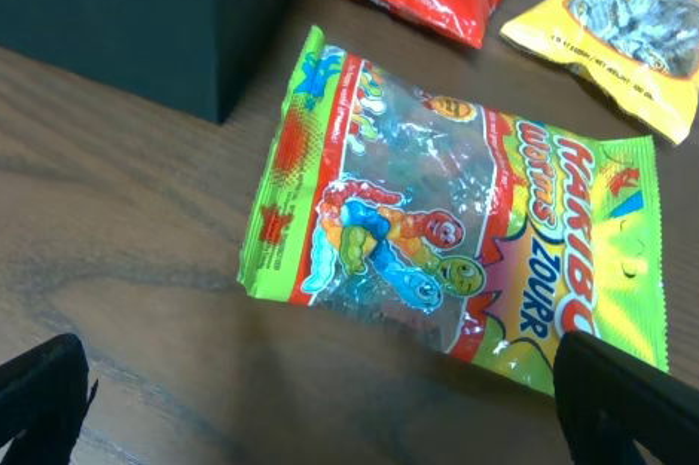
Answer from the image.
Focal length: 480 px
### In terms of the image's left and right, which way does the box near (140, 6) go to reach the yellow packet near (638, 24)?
Right

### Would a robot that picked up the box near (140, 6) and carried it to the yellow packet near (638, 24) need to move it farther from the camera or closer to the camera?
Farther

